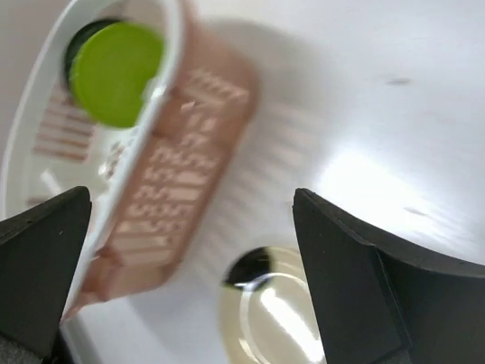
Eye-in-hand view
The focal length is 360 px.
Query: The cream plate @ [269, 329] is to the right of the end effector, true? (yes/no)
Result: yes
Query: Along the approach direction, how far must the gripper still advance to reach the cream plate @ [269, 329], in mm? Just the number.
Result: 15
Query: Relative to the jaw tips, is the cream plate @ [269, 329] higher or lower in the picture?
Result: lower
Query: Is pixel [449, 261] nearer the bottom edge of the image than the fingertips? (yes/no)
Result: yes
